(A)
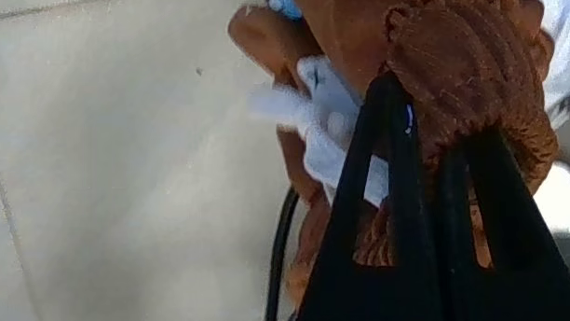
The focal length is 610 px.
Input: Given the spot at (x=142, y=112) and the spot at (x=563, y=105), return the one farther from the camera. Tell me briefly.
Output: Probably the spot at (x=142, y=112).
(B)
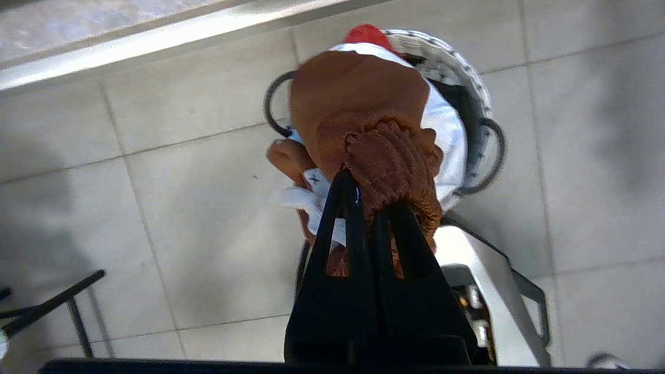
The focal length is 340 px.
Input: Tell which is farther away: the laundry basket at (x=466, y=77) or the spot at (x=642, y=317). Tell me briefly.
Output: the spot at (x=642, y=317)
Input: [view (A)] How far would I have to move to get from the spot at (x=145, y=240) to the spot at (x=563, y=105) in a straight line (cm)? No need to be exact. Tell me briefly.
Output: Around 81 centimetres, point to point.
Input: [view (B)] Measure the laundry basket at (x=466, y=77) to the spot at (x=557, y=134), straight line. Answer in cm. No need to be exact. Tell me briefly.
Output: Just about 50 centimetres.
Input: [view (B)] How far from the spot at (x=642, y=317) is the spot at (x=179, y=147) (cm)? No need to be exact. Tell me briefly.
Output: Close to 151 centimetres.
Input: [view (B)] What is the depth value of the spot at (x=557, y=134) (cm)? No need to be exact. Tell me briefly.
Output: Maybe 92 centimetres.
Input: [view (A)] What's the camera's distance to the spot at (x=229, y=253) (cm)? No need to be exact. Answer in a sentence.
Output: The camera is 114 centimetres from the spot at (x=229, y=253).
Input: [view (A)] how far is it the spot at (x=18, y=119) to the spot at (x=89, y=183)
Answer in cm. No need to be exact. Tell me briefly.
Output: Looks like 17 centimetres.
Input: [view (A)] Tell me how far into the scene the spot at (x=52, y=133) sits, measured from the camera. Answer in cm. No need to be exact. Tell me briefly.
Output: Somewhere near 114 centimetres.
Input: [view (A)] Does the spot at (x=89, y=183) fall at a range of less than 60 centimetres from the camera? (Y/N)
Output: N
